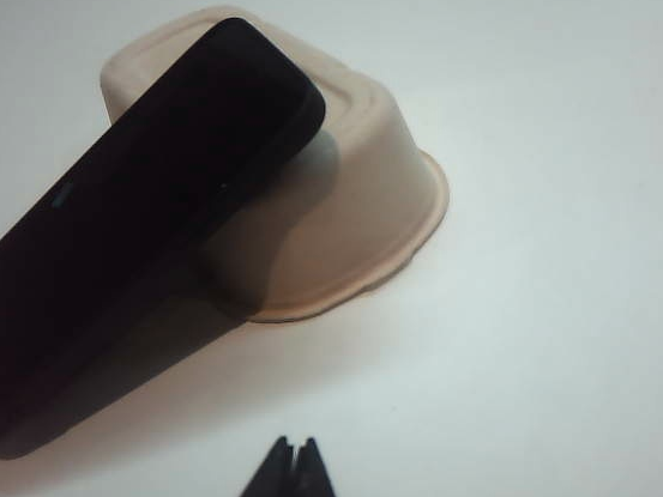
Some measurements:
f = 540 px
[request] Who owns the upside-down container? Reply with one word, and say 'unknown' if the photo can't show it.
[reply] Unknown
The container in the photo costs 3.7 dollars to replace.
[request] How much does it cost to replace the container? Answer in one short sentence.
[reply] It costs 3.7 dollars to replace the container.
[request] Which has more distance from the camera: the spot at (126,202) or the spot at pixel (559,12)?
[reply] The spot at pixel (559,12).
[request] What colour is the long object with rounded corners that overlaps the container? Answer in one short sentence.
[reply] The long object is black.
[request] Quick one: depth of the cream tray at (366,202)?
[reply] About 0.198 metres.
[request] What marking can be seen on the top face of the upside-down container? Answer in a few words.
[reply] A ridged outline near its edge
